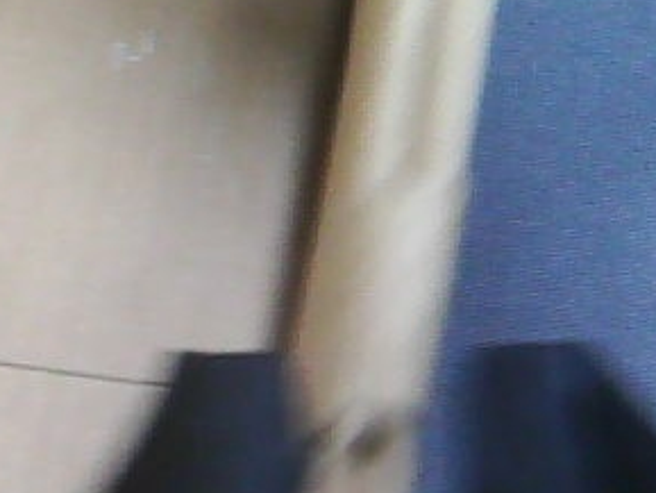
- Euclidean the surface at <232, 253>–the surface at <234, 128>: 3.5 cm
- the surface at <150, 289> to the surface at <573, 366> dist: 19.5 cm
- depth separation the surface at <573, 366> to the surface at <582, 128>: 21.9 cm
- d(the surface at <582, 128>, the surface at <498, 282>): 5.3 cm
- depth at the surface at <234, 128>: 30.2 cm
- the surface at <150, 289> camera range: 29.4 cm
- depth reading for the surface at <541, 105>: 33.1 cm
